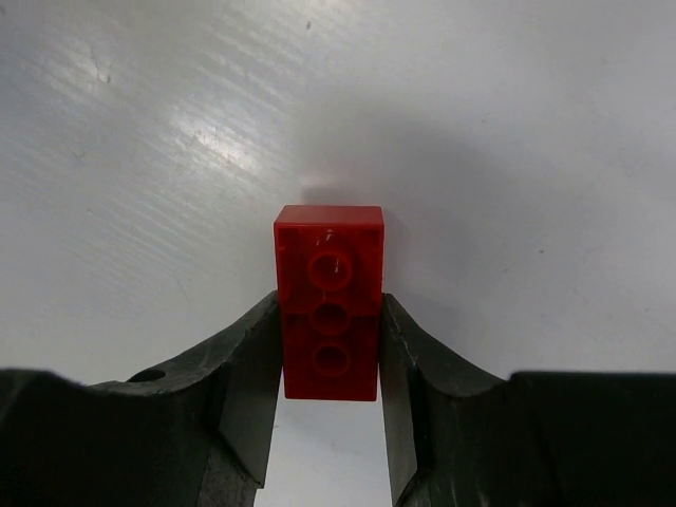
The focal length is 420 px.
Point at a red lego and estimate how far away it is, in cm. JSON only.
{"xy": [327, 245], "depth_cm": 12.4}
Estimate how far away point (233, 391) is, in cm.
8.0
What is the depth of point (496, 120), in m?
0.13
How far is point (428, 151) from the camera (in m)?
0.14
